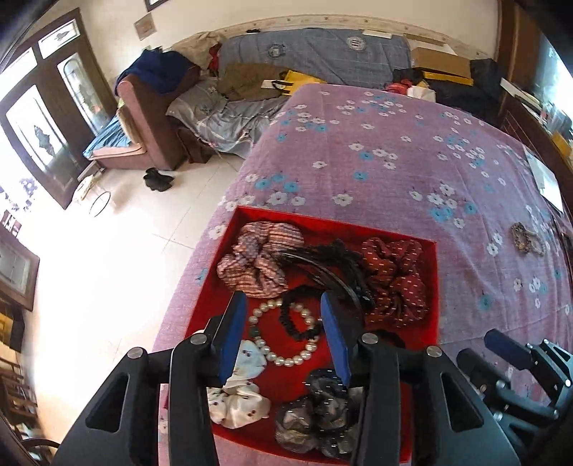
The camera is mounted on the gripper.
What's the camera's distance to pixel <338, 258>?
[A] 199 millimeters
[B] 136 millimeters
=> [A]
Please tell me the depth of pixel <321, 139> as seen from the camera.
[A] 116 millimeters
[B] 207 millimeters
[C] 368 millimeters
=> [C]
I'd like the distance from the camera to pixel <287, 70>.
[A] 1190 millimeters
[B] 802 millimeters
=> [A]
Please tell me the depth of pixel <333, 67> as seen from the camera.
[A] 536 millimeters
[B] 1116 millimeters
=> [B]
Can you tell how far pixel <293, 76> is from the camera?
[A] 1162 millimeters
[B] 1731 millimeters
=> [A]
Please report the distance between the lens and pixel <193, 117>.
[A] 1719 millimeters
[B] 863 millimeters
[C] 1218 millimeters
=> [C]
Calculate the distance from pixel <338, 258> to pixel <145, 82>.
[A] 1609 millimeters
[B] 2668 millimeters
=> [A]
